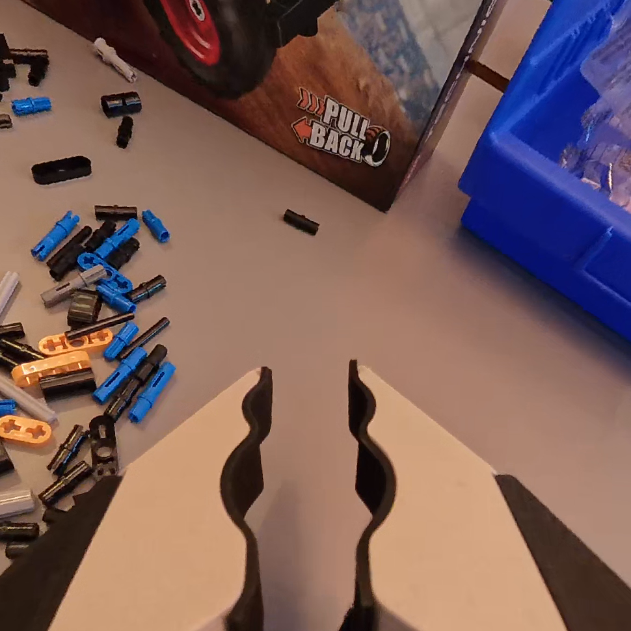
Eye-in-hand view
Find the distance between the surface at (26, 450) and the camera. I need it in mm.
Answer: Depth: 153 millimetres.
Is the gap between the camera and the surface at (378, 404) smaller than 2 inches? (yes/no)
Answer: No.
